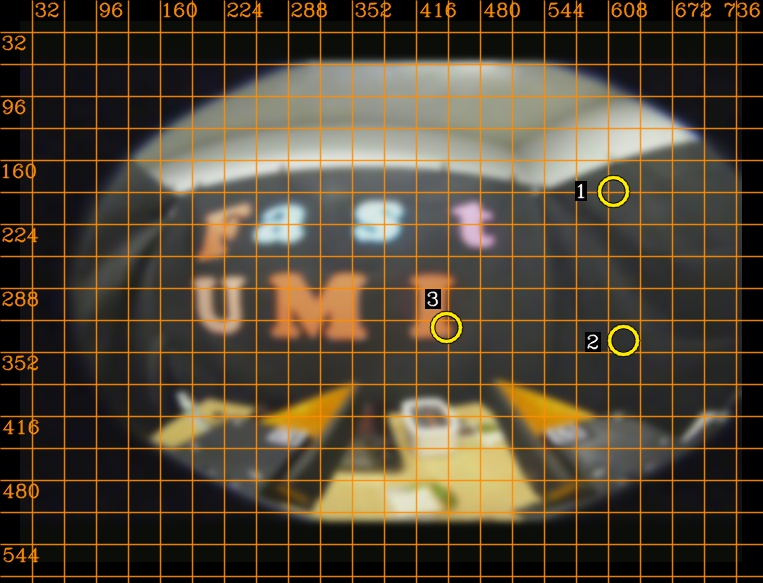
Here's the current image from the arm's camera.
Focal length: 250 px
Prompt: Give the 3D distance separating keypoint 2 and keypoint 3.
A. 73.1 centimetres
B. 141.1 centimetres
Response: A. 73.1 centimetres

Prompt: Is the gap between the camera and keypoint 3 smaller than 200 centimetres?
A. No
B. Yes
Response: B. Yes

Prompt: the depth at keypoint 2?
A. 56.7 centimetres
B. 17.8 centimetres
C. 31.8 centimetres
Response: A. 56.7 centimetres

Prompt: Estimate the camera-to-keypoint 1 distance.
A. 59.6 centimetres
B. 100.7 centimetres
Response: A. 59.6 centimetres

